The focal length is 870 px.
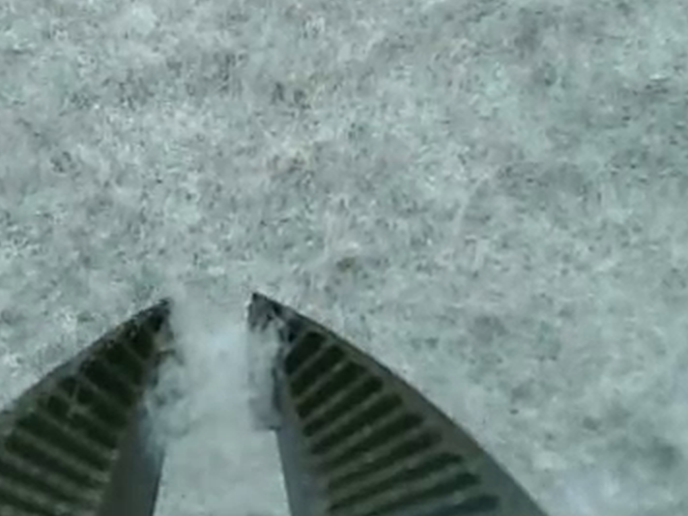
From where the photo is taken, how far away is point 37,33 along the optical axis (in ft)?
0.52

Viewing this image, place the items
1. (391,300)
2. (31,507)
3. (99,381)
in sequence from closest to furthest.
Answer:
(31,507) < (99,381) < (391,300)

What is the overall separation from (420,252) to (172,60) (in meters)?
0.06

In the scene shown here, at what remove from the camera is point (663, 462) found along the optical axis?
15.0 cm

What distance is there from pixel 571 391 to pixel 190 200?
0.07 m

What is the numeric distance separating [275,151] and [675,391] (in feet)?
0.25

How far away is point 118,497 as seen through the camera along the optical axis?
0.10 metres

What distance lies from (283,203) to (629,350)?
0.204 feet

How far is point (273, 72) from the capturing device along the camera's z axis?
0.520 ft

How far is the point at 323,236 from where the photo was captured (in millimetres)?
154

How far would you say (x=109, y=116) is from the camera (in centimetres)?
15.6

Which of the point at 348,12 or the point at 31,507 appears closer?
the point at 31,507

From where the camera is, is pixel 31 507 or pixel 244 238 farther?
pixel 244 238

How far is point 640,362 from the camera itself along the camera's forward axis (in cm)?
15.2

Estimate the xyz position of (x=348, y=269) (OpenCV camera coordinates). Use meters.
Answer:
(0.001, 0.002, 0.153)

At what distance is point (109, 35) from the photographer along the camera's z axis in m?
0.16

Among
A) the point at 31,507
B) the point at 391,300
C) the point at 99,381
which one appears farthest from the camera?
the point at 391,300

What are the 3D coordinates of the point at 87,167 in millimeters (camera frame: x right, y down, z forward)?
(-46, -16, 154)

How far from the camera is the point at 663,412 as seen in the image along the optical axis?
151 mm

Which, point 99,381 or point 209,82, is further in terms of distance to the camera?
point 209,82

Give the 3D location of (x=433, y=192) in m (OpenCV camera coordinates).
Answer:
(0.016, -0.012, 0.156)

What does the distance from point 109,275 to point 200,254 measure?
0.054 ft

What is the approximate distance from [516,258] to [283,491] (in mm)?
56
